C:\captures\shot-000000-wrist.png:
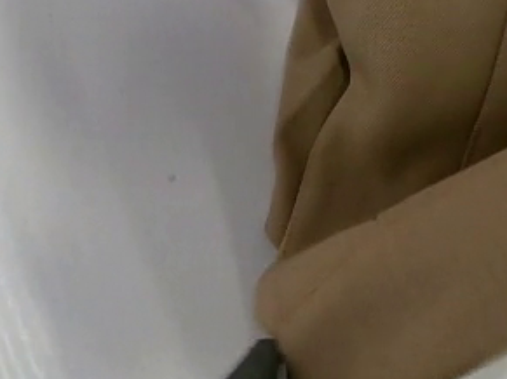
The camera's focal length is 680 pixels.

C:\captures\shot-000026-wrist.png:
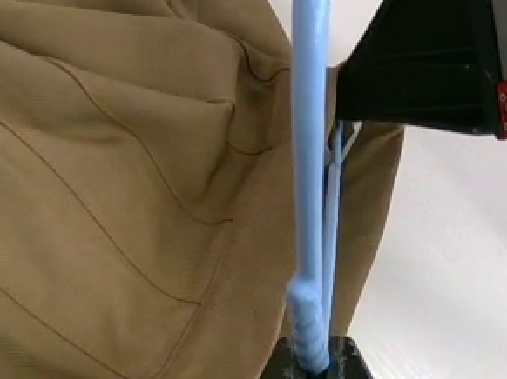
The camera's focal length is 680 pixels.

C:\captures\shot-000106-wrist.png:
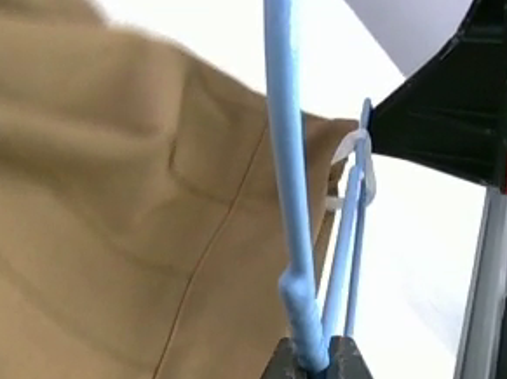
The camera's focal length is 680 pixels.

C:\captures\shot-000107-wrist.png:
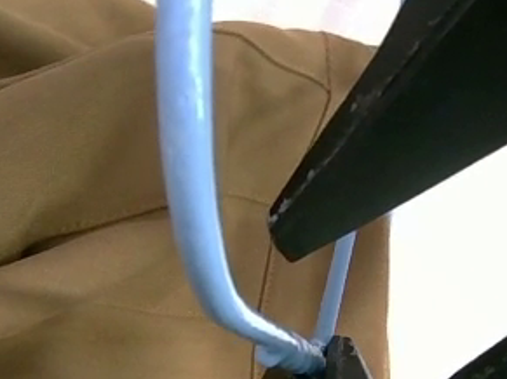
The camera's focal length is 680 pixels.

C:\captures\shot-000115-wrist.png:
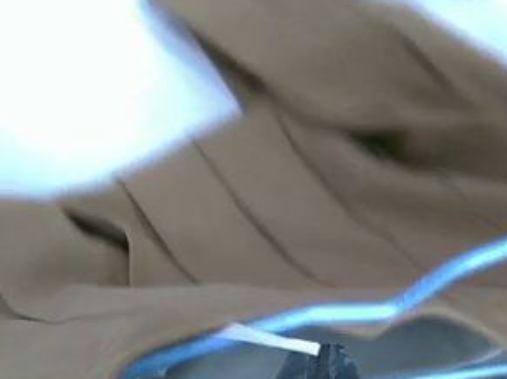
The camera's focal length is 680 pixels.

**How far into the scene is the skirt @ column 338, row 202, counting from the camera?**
0.435 metres.

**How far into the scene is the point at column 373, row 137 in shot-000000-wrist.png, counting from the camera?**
0.171 metres.

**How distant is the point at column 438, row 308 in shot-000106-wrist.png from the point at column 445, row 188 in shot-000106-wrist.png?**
0.151 metres.

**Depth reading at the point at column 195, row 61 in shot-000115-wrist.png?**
0.465 metres.

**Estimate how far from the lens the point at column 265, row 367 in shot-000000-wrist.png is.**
0.124 metres.

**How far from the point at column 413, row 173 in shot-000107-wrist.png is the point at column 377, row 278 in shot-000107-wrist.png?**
0.131 metres.

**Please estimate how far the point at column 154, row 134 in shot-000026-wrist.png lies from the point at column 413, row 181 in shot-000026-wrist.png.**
0.174 metres.

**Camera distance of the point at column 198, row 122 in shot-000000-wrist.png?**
0.189 metres.

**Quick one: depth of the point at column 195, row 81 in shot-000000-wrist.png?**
0.189 metres.

